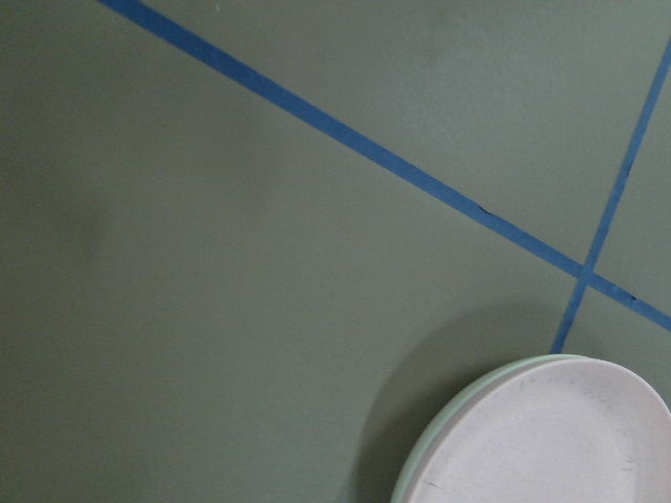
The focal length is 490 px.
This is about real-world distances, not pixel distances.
| distance from point (169,478) to point (520,378) | 20.4 centimetres |
| point (428,131) depth from viewpoint | 28.3 centimetres |
| depth reading for point (85,405) | 23.5 centimetres |
| depth at point (93,430) | 23.7 centimetres |
| distance point (432,424) to point (325,186) | 15.0 centimetres |
